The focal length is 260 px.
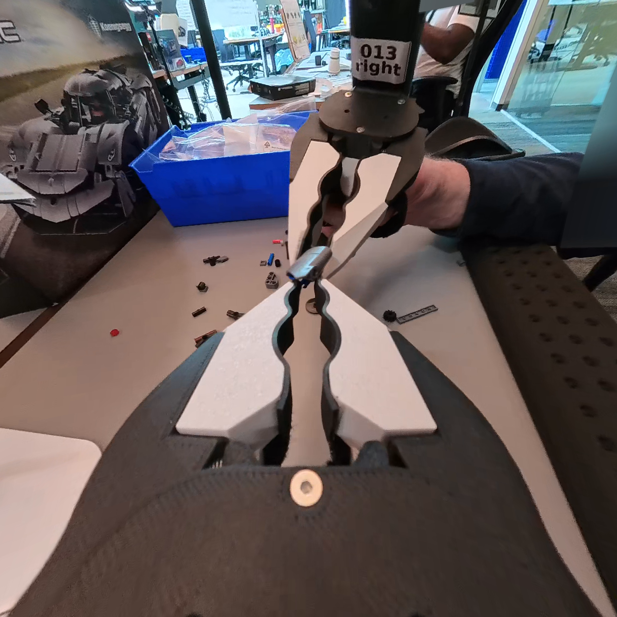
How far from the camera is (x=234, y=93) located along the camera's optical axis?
4462 mm

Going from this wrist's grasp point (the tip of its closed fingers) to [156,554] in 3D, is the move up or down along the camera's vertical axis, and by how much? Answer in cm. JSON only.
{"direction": "down", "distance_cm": 5.5}

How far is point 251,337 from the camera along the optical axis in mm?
92

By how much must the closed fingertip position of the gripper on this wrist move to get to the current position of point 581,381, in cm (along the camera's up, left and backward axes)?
(-7.2, -21.0, -4.8)

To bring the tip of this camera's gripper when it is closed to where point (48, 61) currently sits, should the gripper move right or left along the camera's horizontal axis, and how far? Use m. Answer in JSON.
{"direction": "left", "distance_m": 0.301}

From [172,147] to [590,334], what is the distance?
1.686 feet

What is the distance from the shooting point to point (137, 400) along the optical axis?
236 mm

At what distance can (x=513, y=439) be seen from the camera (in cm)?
19.5

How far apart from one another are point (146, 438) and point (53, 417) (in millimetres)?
262

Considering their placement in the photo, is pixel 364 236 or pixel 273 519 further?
pixel 364 236

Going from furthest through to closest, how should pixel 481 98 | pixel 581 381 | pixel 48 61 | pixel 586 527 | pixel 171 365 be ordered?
pixel 481 98
pixel 48 61
pixel 171 365
pixel 581 381
pixel 586 527

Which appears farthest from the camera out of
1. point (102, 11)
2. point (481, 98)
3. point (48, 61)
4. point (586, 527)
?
point (481, 98)

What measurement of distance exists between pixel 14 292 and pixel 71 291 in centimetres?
5.1

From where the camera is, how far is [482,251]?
31.5 cm

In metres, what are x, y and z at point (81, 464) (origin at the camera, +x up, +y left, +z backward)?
(-0.121, 0.175, -0.200)

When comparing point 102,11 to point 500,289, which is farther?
point 102,11

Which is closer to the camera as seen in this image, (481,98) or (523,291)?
(523,291)

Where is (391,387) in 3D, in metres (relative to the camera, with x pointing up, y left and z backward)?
(-0.023, -0.024, -0.074)

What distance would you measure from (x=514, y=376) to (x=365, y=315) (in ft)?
0.682

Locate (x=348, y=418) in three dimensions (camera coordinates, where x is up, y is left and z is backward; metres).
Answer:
(-0.029, -0.010, -0.067)

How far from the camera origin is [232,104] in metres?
3.994

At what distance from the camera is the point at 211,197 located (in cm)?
40.3

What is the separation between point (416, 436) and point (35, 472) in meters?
0.288

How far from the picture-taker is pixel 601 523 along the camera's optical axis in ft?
0.498

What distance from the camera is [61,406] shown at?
0.237 m

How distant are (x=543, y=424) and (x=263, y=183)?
0.417 metres

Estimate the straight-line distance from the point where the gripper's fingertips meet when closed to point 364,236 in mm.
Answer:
47
